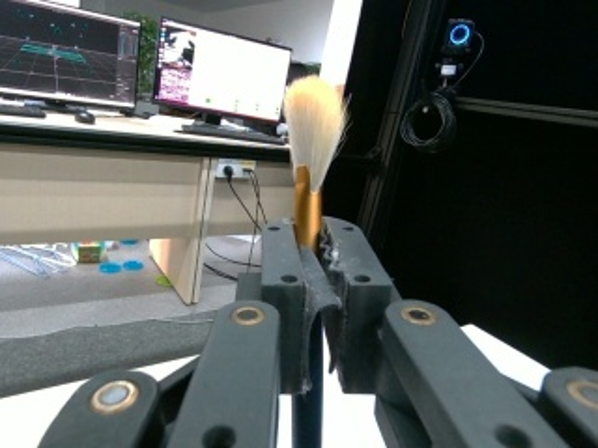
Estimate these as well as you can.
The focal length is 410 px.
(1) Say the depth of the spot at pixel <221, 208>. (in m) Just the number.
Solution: 1.734
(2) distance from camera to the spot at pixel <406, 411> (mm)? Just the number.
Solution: 73
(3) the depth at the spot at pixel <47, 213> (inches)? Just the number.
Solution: 53.9
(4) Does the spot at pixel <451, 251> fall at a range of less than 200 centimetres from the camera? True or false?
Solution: true
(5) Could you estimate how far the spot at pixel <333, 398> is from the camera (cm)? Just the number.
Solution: 42.9
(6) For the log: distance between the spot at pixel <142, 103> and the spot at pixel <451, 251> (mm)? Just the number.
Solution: 1403
